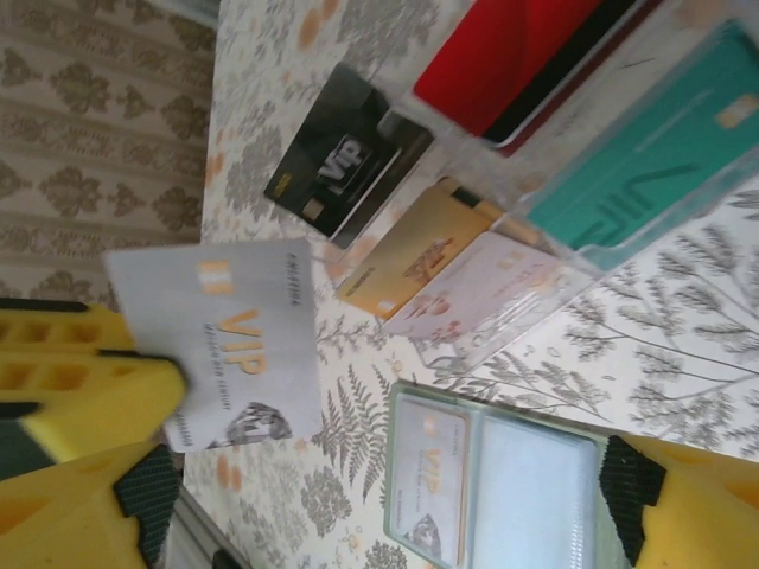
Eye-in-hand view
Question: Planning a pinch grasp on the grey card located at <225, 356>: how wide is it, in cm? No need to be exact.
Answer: 5 cm

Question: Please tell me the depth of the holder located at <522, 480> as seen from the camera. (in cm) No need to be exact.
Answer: 23 cm

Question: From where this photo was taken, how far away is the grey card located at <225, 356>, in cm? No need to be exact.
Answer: 15 cm

